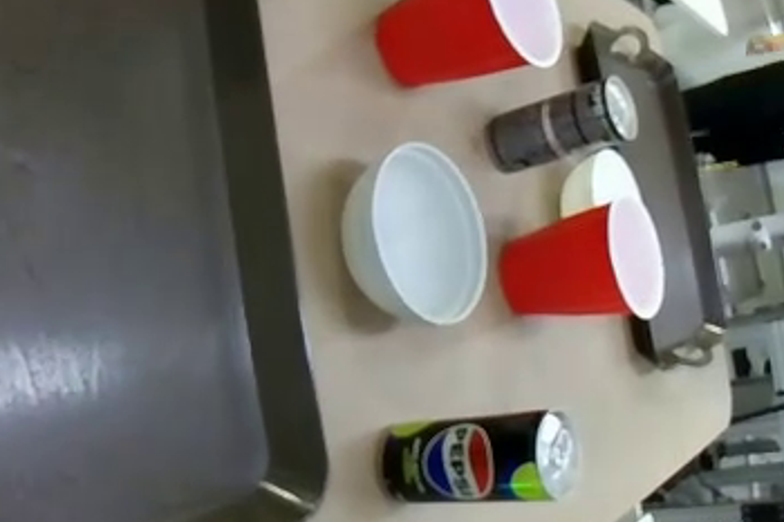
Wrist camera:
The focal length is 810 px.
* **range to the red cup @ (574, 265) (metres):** 0.651
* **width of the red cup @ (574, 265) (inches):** 3.3
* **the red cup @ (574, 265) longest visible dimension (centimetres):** 13.8
